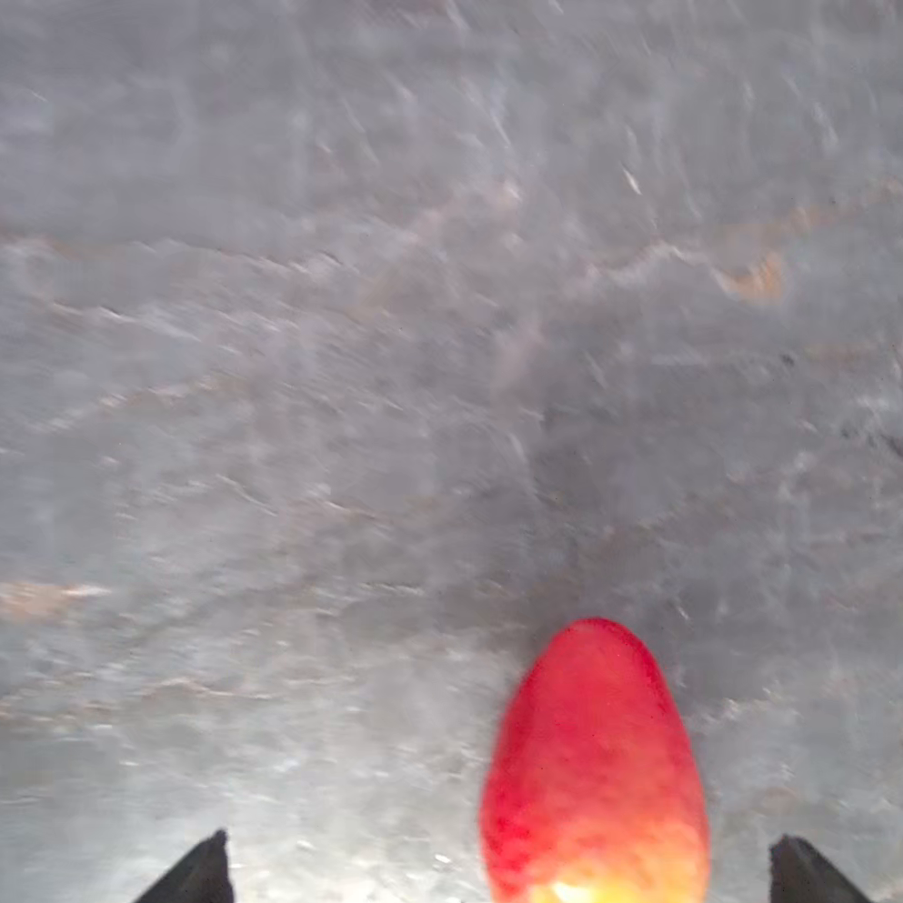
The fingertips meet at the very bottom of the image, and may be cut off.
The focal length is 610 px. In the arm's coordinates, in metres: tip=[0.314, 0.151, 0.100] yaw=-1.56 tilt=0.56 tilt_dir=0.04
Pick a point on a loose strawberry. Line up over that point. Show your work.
Loose strawberry: at (594, 794)
Where the gripper would land: (495, 771)
Error right in the picture ≈ 0.022 m
Error up in the picture ≈ -0.003 m
Picture right, in the arm's axes = (cos(yaw), sin(yaw)) = (cos(-1.56), sin(-1.56)) = (0.011, -1.000)
Picture up, in the arm's axes = (-sin(yaw), cos(yaw)) = (1.000, 0.011)
Move = error right × picture right + error up × picture up = 0.022 × (0.011, -1.000) + (-0.003) × (1.000, 0.011) = (-0.003, -0.022) m
New position = tip + move = (0.314, 0.151) + (-0.003, -0.022) = (0.311, 0.129) m
Length of the move = √((-0.003)² + (-0.022)²) = 0.022 m
Lined up already (within 0.02 m)? 0.022 ≥ 0.02, so no
